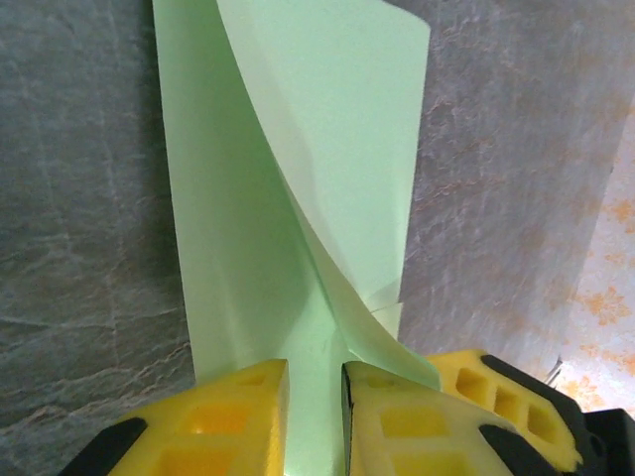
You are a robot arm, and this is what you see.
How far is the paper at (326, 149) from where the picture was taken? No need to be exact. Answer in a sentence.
Looking through the camera, the paper at (326, 149) is about 110 mm away.
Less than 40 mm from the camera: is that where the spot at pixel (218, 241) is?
No
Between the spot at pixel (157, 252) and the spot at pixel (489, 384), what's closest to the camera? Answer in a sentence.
Weighing the spot at pixel (157, 252) against the spot at pixel (489, 384) for camera distance, the nearer is the spot at pixel (157, 252).
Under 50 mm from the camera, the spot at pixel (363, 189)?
No
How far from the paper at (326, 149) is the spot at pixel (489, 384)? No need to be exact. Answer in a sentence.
A string stretched from the spot at pixel (489, 384) to the paper at (326, 149) would measure 92 mm.
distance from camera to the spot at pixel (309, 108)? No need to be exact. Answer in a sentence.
The camera sees the spot at pixel (309, 108) at a depth of 101 mm.
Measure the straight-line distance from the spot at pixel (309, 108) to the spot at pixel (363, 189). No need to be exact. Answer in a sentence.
The Euclidean distance from the spot at pixel (309, 108) to the spot at pixel (363, 189) measures 35 mm.
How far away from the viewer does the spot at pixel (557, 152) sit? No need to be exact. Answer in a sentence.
Relative to the camera, the spot at pixel (557, 152) sits at a depth of 294 mm.
